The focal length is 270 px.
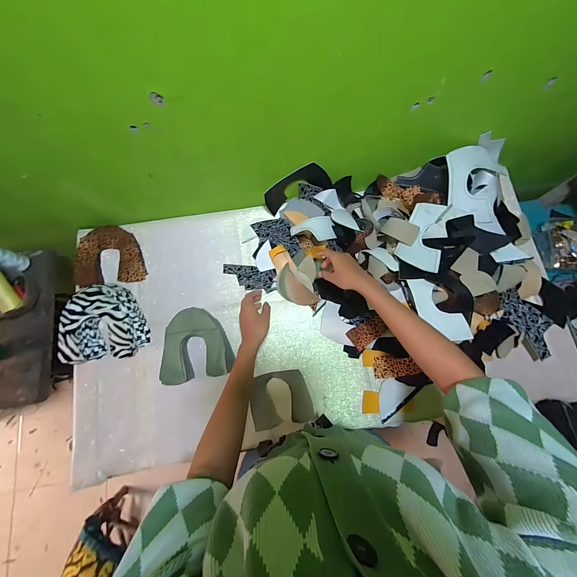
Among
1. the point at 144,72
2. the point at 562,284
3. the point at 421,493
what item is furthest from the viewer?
the point at 562,284

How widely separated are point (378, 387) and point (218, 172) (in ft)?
2.014

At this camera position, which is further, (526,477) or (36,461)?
(36,461)

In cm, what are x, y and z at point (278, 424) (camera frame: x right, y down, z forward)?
(-2.2, 30.9, 61.9)

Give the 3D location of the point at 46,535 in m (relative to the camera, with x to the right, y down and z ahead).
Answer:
(-1.036, 1.058, 1.163)

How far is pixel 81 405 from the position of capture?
61.9 cm

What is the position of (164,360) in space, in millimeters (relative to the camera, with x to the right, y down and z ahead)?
(-285, 165, 624)

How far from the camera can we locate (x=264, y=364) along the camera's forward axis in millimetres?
657

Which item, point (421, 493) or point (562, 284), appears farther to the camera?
point (562, 284)

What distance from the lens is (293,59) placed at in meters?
0.536

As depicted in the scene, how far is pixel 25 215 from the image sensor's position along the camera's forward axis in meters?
0.752

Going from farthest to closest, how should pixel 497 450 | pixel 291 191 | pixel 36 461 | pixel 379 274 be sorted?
pixel 36 461 > pixel 291 191 > pixel 379 274 > pixel 497 450

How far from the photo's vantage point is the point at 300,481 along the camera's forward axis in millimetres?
259

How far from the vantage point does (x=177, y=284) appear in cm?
71.4

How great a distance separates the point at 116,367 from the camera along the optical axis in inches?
25.51

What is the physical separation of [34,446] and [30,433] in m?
0.073

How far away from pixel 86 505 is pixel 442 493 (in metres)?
1.681

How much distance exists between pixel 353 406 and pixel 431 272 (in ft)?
1.137

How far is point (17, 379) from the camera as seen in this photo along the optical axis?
25.60 inches

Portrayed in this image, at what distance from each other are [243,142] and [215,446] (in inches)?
23.05

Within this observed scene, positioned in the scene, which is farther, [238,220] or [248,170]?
[238,220]

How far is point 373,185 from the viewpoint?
0.744 m

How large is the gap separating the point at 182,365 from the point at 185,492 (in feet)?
1.131
